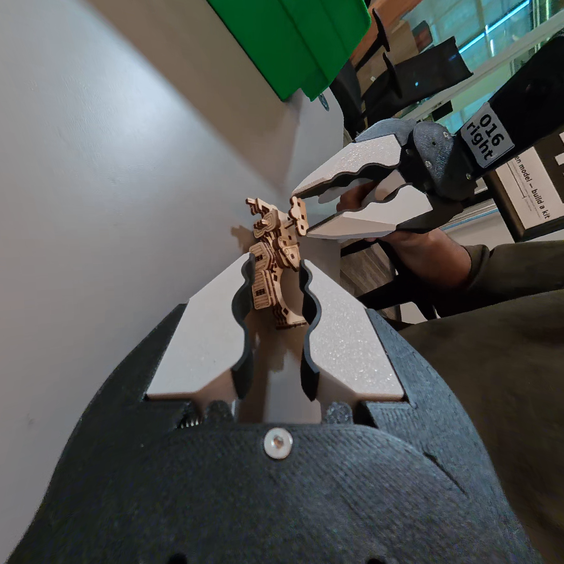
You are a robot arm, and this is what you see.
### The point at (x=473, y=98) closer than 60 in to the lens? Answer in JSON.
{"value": false}

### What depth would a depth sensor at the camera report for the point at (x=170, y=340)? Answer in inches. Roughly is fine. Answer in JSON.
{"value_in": 3}

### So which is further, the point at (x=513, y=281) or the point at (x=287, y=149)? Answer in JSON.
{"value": "point at (x=513, y=281)"}

